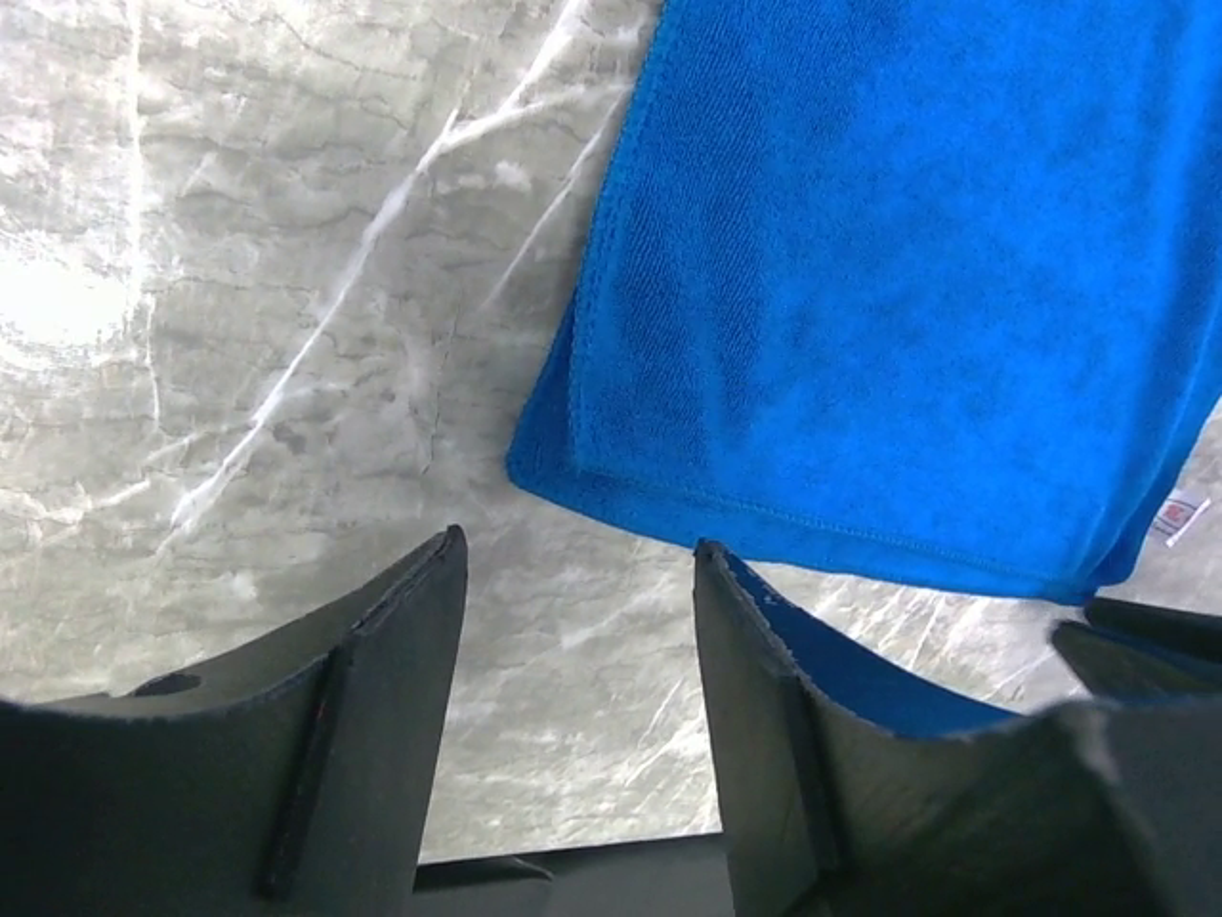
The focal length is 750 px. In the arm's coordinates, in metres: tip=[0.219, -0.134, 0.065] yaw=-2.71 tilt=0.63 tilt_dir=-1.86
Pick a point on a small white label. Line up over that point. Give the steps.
Small white label: pixel (1180, 511)
Spot straight below the gripper: (492, 449)
Gap right in the image ≈ 0.339 m
Gap up in the image ≈ -0.088 m
Image right, in the arm's axes = (cos(yaw), sin(yaw)) = (cos(-2.71), sin(-2.71)) = (-0.908, -0.418)
Image up, in the arm's axes = (-sin(yaw), cos(yaw)) = (0.418, -0.908)
Move = gap right × image right + gap up × image up = 0.339 × (-0.908, -0.418) + (-0.088) × (0.418, -0.908) = (-0.345, -0.062) m
New position = tip + move = (0.219, -0.134) + (-0.345, -0.062) = (-0.126, -0.196) m
Length of the move = √((-0.345)² + (-0.062)²) = 0.351 m
Lined up already (within 0.02 m)? 0.351 ≥ 0.02, so no
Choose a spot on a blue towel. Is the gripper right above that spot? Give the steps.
Blue towel: pixel (892, 325)
Spot straight below the gripper: (492, 449)
Gap right in the image ≈ 0.125 m
Gap up in the image ≈ 0.024 m
Image right, in the arm's axes = (cos(yaw), sin(yaw)) = (cos(-2.71), sin(-2.71)) = (-0.908, -0.418)
Image up, in the arm's axes = (-sin(yaw), cos(yaw)) = (0.418, -0.908)
Move = gap right × image right + gap up × image up = 0.125 × (-0.908, -0.418) + 0.024 × (0.418, -0.908) = (-0.103, -0.074) m
New position = tip + move = (0.219, -0.134) + (-0.103, -0.074) = (0.116, -0.208) m
Length of the move = √((-0.103)² + (-0.074)²) = 0.127 m
Lined up (within 0.02 m)? 0.127 ≥ 0.02, so no
